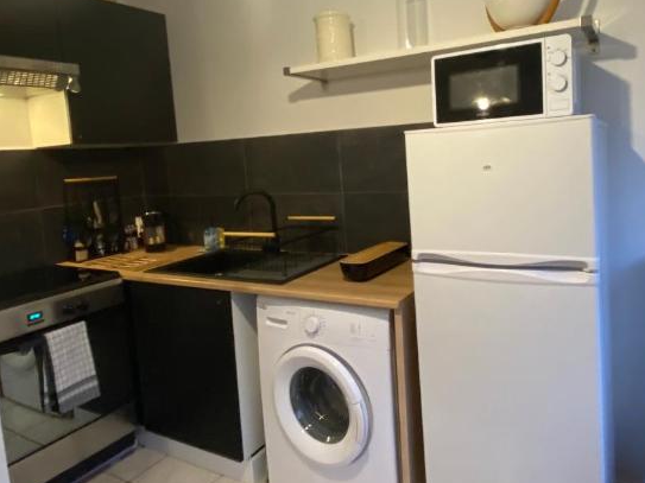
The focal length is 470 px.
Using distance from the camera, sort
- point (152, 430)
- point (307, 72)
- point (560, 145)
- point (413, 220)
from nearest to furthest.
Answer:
1. point (560, 145)
2. point (413, 220)
3. point (307, 72)
4. point (152, 430)

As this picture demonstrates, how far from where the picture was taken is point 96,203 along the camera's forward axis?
2.76 metres

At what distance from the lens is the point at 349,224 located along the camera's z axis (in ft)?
7.52

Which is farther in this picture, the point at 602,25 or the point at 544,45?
the point at 602,25

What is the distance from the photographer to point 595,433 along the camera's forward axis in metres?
1.25

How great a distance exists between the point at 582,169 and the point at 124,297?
200 centimetres

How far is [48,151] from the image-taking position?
2561 millimetres

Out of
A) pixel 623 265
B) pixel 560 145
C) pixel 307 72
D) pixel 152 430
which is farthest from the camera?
pixel 152 430

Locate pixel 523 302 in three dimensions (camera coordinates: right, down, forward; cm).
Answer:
(57, 16, 128)

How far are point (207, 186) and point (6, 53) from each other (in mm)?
1083

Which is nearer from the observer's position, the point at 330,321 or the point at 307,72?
the point at 330,321

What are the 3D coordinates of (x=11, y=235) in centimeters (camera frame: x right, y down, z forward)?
(-146, -5, 246)

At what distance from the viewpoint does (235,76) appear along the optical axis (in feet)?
8.36

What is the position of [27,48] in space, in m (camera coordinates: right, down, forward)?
(-1.24, -0.84, 2.10)

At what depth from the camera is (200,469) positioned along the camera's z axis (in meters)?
2.33

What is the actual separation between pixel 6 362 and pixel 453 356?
163 cm

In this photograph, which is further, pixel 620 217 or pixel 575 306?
pixel 620 217

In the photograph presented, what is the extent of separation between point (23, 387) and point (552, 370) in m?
1.92

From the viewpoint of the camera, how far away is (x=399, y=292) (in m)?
1.59

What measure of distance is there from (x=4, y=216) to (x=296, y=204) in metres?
1.37

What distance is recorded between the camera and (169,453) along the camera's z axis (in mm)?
2447

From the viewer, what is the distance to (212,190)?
2.76 m

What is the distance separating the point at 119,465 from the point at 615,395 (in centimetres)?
220
